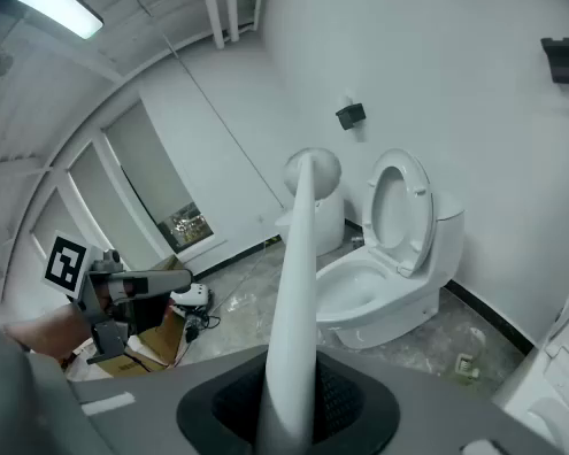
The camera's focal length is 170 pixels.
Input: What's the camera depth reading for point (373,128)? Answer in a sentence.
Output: The distance between the lens and point (373,128) is 98.7 centimeters.
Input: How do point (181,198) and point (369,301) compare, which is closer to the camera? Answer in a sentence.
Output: Between point (181,198) and point (369,301), the one more in the foreground is point (369,301).
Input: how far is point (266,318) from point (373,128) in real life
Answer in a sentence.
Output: The distance separating point (373,128) and point (266,318) is roughly 151.7 centimeters.
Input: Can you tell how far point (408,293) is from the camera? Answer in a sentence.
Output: Point (408,293) has a depth from the camera of 51.5 centimeters.
